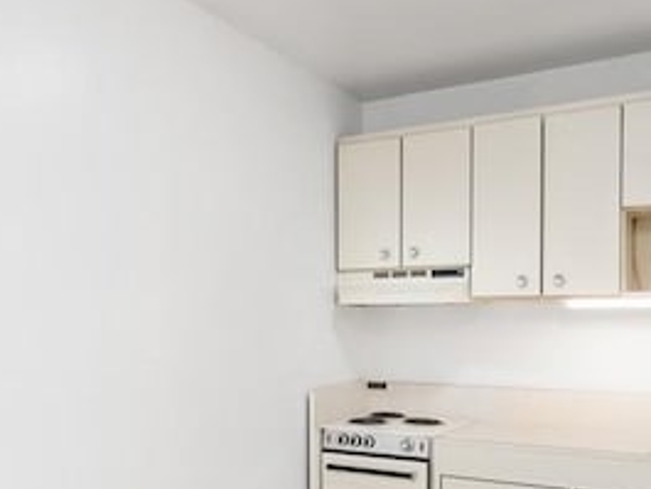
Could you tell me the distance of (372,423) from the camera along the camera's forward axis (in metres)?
3.32

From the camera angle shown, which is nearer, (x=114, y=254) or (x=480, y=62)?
(x=114, y=254)

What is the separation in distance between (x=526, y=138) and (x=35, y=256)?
2024 mm

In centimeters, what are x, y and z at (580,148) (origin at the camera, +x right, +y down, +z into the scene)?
(97, -35, 309)

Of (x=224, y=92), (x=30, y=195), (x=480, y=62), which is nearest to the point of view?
(x=30, y=195)

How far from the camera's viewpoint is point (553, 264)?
3.10 metres

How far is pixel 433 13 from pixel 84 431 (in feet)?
6.19

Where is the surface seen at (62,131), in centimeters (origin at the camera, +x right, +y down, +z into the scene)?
(-73, -31, 211)

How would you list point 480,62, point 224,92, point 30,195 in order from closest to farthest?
1. point 30,195
2. point 224,92
3. point 480,62

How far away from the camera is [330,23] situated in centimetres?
296

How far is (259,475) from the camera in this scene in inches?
115

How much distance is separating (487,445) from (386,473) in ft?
1.40

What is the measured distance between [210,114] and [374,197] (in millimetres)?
1001

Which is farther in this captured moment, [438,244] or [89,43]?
[438,244]

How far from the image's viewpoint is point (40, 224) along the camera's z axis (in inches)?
79.1

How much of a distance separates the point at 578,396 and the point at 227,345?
154 cm

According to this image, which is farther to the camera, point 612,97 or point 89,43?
point 612,97

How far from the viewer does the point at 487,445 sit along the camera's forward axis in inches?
114

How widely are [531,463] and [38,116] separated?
205cm

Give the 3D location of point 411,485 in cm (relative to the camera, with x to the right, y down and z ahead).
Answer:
(33, 96, 299)

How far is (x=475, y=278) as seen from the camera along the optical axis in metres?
3.23

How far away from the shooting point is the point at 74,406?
2073 millimetres

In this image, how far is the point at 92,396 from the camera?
2.14 metres
